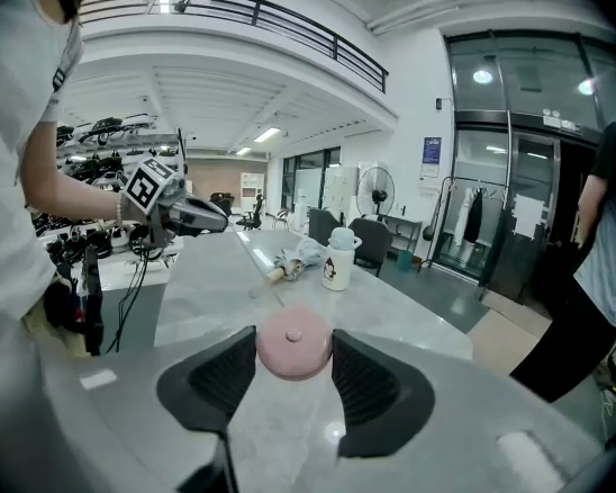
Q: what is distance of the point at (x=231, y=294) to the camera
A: 42.8 centimetres
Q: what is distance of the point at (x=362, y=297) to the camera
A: 47.9 centimetres
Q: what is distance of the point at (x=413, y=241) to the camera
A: 269.2 centimetres
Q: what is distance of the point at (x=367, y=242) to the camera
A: 155.0 centimetres
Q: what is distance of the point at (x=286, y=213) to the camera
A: 513.8 centimetres
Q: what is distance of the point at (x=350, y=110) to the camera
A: 222.0 centimetres
